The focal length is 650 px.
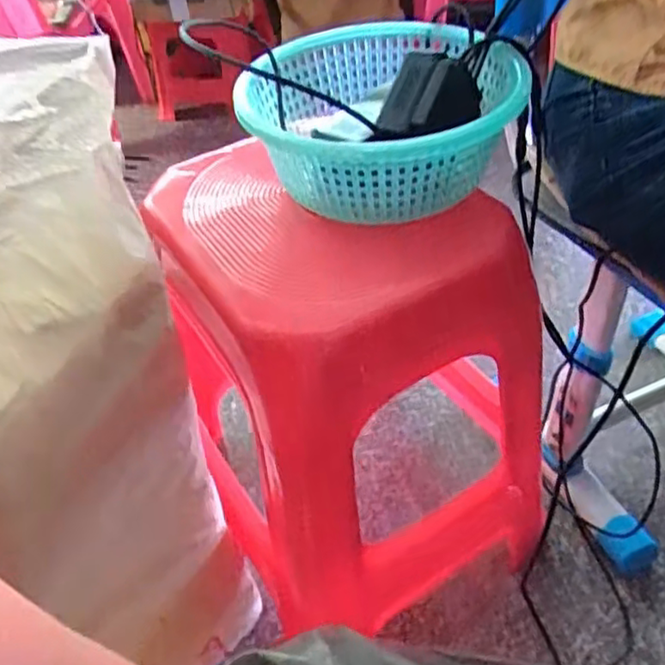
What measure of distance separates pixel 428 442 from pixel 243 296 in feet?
1.786

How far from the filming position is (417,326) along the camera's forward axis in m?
0.493

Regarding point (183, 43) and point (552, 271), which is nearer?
point (552, 271)

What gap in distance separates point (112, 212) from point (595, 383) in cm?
58.8

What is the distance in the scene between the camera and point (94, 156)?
0.401 metres

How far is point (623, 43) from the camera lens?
0.520 m

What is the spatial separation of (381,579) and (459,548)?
3.53 inches

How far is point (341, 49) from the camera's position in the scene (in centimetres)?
63.1

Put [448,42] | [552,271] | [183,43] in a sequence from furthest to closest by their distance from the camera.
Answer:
[183,43] > [552,271] > [448,42]

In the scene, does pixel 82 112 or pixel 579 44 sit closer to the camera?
pixel 82 112

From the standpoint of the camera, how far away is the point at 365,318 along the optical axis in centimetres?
47.5

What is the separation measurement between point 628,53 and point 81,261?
17.30 inches

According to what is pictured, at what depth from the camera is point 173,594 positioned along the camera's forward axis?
0.620 meters

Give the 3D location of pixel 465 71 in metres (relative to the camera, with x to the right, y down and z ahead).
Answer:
(0.109, -0.213, 0.534)

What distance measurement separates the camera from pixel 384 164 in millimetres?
476

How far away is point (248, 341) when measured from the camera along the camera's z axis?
482mm

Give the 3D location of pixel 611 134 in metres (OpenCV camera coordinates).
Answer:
(0.226, -0.160, 0.529)

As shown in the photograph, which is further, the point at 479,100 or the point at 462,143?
the point at 479,100

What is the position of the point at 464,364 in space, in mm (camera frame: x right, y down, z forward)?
(162, 40, 805)

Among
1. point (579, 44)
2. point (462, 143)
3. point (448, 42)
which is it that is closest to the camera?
point (462, 143)

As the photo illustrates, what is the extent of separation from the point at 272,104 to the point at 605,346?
445mm

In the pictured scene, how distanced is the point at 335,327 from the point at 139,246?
0.151 meters

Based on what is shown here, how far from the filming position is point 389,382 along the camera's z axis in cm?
53.4
